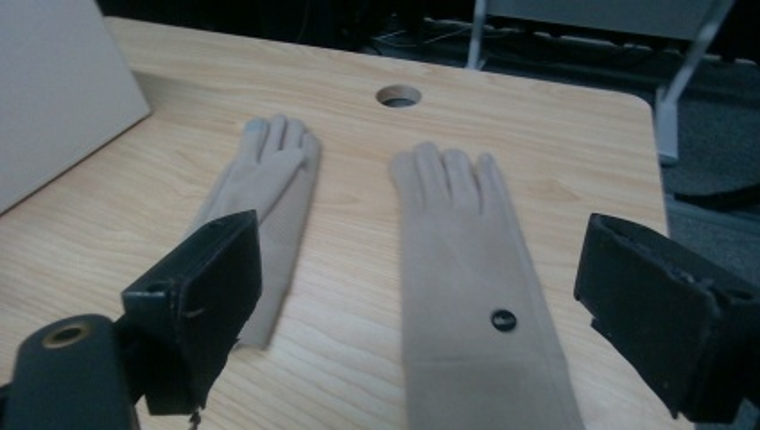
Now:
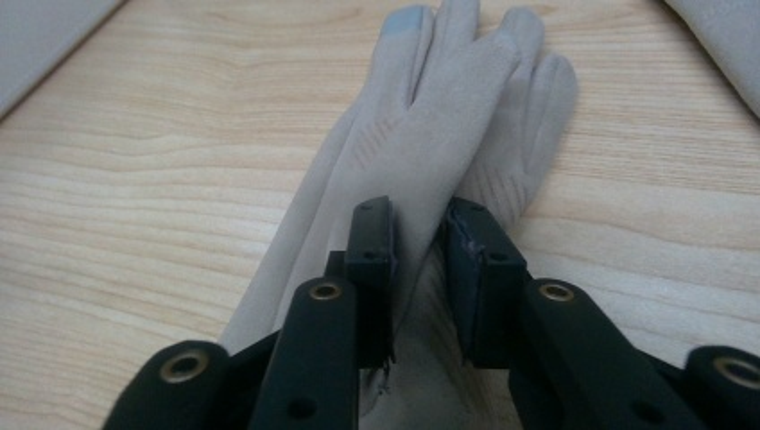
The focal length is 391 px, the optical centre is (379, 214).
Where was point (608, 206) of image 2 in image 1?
[321, 319]
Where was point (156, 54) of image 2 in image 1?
[136, 173]
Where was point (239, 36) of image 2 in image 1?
[188, 173]
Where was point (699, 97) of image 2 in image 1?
[393, 271]
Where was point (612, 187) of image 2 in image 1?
[328, 309]
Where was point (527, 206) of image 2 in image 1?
[284, 312]
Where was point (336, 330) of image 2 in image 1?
on the gripper
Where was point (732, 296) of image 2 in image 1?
[345, 370]
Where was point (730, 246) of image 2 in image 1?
[359, 348]
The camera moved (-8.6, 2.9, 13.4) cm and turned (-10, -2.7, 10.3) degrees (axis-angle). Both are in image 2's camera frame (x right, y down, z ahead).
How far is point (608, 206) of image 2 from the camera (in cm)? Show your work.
Match in image 1: (321, 319)
Lens distortion: small
With the camera's turn undone = (321, 319) rotated by (10, 2.7, -10.3) degrees = (354, 255)
Disparity in x = 354 − 608 = -254 px
Pixels from centre = 354 − 379 = -25 px
Depth = (focal length × move right − pixels from centre × move ahead) ÷ disparity = (391 × (-8.6) − (-25) × 13.4) ÷ (-254) = (-3362.6 − (-335)) ÷ (-254) = -3027.6 ÷ (-254) = 11.9 cm
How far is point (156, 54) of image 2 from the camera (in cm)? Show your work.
Match in image 1: (136, 173)
Lens distortion: small
With the camera's turn undone = (136, 173) rotated by (10, 2.7, -10.3) degrees = (146, 148)
Disparity in y = 148 − 54 = 94 px
Pixels from centre = 148 − 214 = -66 px
Depth = (focal length × move down − pixels from centre × move ahead) ÷ disparity = (391 × 2.9 − (-66) × 13.4) ÷ 94 = (1133.9 − (-884.4)) ÷ 94 = 2018.3 ÷ 94 = 21.5 cm
